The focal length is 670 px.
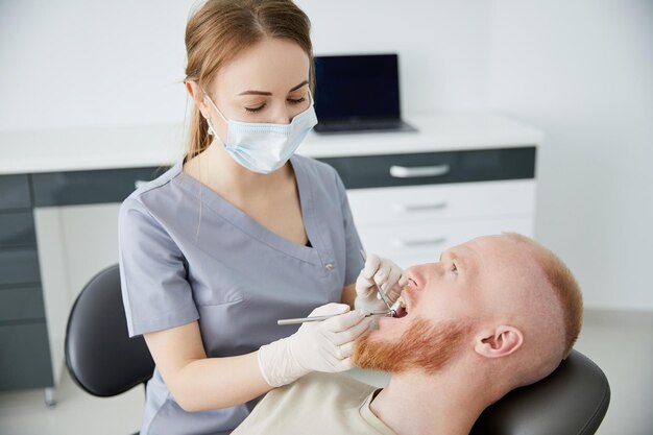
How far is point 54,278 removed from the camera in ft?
8.16

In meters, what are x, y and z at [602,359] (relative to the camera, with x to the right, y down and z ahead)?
(1.08, 0.56, 2.64)

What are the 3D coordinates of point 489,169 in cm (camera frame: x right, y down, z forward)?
(58, -17, 239)

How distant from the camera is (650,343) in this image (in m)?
2.77

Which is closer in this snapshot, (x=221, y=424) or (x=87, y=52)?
(x=221, y=424)

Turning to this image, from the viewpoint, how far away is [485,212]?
7.96 ft

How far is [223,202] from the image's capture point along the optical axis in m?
1.28

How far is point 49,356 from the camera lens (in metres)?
2.32

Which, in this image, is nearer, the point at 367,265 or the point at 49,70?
the point at 367,265

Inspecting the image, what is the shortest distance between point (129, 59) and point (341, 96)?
83 centimetres

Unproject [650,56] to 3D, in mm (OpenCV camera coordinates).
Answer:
(1301, -645, 2707)

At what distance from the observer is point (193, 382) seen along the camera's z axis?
1145 mm

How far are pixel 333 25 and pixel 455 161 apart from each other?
765 mm

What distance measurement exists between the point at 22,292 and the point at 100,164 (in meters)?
0.52

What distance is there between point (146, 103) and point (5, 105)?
52cm

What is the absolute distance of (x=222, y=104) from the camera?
3.95 feet

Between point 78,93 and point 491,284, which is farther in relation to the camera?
point 78,93

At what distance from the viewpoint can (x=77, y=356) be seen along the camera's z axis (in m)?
1.29

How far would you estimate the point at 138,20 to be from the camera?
2.57m

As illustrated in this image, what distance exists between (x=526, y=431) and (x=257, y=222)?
1.98 feet

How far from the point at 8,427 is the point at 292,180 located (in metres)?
1.56

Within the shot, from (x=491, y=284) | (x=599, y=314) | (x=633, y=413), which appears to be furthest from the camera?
(x=599, y=314)

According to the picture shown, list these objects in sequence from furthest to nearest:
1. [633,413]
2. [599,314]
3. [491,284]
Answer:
[599,314] > [633,413] > [491,284]
